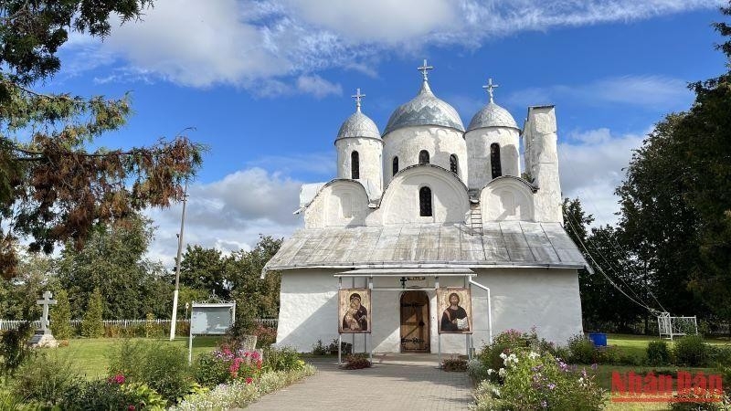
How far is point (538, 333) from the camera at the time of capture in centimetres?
1670

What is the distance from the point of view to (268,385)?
10.2m

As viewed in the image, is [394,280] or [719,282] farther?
[394,280]

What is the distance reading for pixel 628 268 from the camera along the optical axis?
101 ft

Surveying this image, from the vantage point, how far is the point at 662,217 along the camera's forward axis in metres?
28.2

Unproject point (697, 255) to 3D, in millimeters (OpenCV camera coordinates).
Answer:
(15864, 2378, 25766)

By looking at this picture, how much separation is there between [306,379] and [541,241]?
992 centimetres

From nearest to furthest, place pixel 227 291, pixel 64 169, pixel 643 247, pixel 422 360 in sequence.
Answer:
pixel 64 169 < pixel 422 360 < pixel 643 247 < pixel 227 291

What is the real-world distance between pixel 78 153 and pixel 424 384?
808 centimetres

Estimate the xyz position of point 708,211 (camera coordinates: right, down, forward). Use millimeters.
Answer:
(8219, 142, 12922)

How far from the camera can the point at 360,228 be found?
2064cm

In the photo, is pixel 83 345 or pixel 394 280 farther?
pixel 83 345

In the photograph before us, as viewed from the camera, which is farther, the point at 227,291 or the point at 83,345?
the point at 227,291

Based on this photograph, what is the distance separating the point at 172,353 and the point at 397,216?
12.5 metres

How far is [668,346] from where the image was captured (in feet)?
50.8

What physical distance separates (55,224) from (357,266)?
11588 millimetres

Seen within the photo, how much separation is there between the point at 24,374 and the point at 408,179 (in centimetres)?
1454

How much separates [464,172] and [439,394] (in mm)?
15168

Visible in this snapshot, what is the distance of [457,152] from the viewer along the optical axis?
24.0 metres

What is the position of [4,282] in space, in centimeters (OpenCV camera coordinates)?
(-2179, 466, 3253)

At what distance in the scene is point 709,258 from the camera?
12883mm

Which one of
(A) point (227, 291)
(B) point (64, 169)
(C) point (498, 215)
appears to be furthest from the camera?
(A) point (227, 291)

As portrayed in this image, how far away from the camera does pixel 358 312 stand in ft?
50.1
